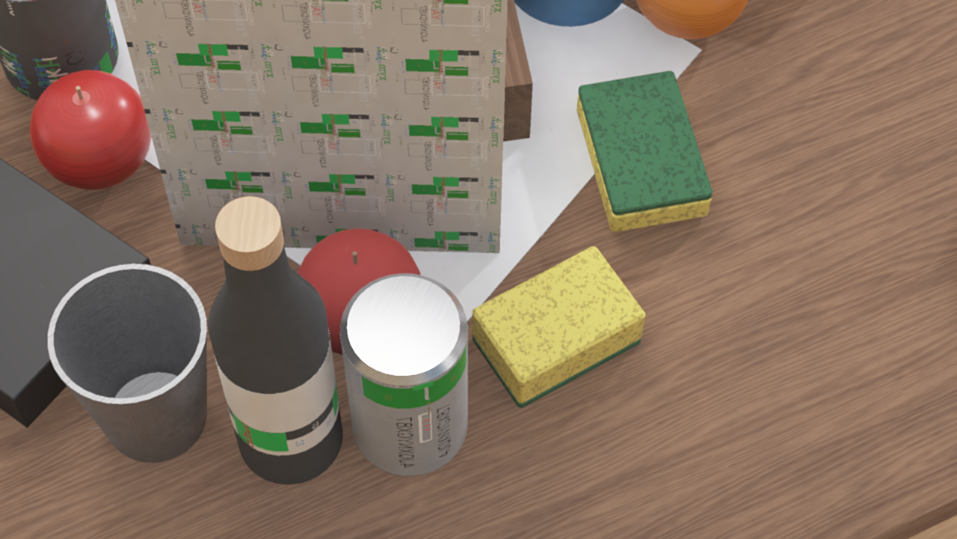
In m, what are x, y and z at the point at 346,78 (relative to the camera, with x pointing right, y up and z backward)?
(-0.069, 0.100, -0.941)

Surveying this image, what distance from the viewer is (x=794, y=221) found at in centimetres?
110.6

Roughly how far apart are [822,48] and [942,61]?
78 mm

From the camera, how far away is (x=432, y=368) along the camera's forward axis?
3.009ft

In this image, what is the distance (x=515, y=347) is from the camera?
40.19 inches

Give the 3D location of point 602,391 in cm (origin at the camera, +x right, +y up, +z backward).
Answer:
(7.2, -7.1, -104.7)

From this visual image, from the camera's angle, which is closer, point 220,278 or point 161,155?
point 161,155

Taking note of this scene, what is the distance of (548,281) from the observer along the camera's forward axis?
3.421 ft

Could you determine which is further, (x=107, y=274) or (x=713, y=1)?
(x=713, y=1)

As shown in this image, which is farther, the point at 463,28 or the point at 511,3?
the point at 511,3

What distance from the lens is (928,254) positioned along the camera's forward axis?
1.094 meters

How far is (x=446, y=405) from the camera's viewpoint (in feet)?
3.133

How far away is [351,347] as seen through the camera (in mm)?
923

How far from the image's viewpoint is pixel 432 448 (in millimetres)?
989

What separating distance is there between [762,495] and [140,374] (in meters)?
0.363

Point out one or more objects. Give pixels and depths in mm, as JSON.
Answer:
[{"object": "bottle", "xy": [273, 350], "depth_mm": 888}, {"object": "can", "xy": [406, 373], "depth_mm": 915}]

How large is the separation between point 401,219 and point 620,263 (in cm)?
13.7

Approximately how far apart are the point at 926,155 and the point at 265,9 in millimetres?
458
